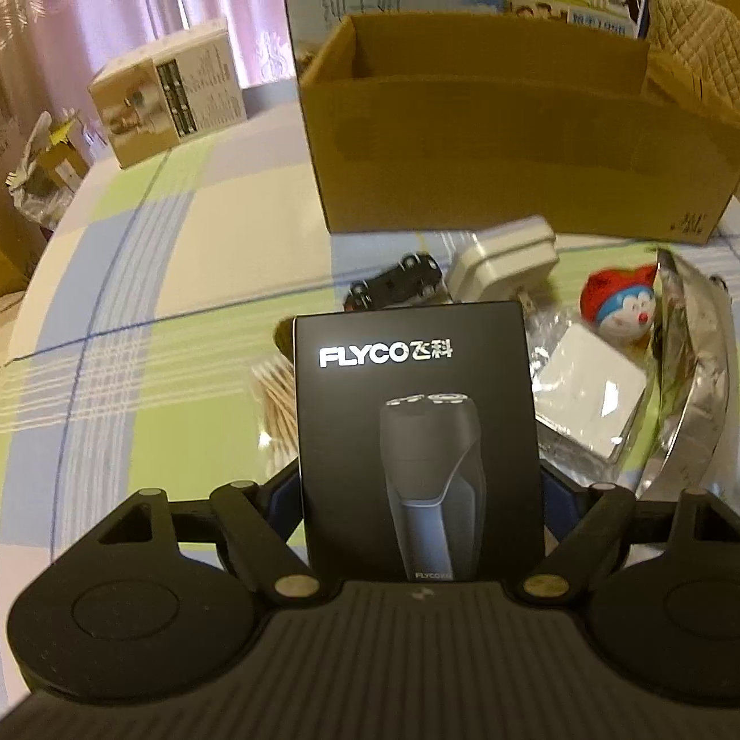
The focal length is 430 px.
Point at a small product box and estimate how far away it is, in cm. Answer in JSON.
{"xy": [170, 91], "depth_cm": 35.7}
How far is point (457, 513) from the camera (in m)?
0.117
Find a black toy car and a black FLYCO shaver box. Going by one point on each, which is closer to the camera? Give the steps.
Black toy car: pixel (413, 281), depth ≈ 26.5 cm
Black FLYCO shaver box: pixel (420, 448), depth ≈ 12.1 cm
Depths: 12.1 < 26.5
Closer: black FLYCO shaver box
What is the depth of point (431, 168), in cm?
26.6
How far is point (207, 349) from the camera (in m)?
0.265
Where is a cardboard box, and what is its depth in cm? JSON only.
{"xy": [457, 119], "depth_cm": 23.2}
